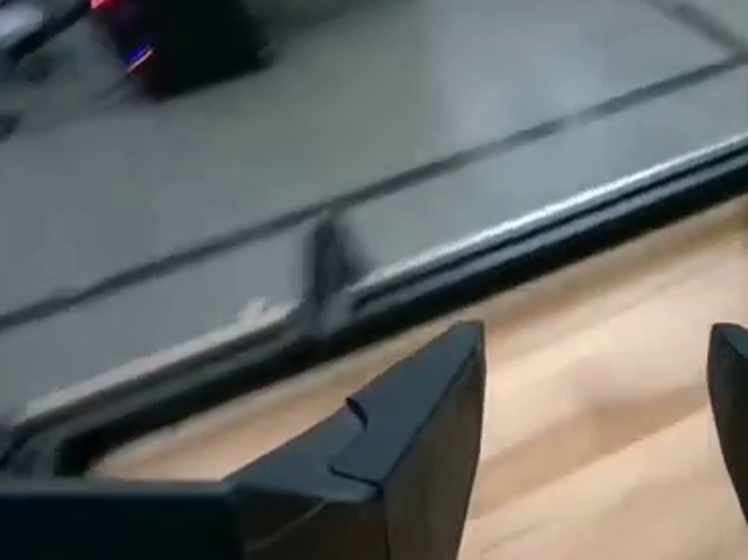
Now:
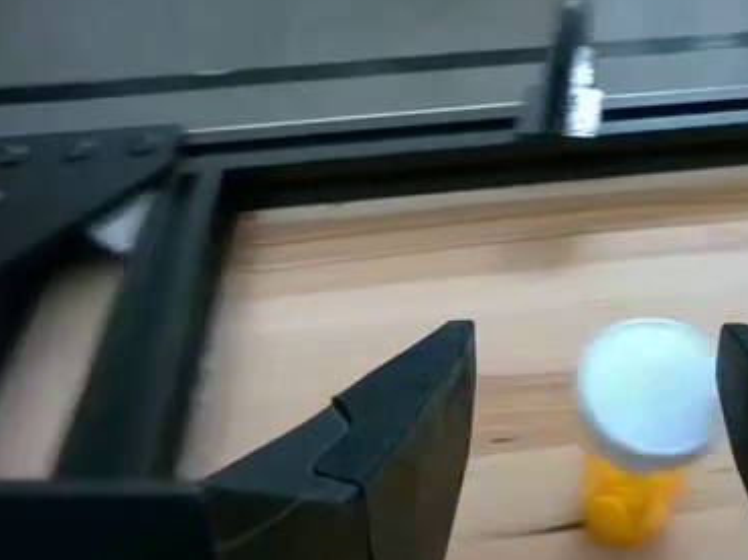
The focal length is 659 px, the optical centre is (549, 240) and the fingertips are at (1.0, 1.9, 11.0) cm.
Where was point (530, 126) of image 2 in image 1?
[307, 328]
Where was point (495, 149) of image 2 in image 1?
[287, 350]
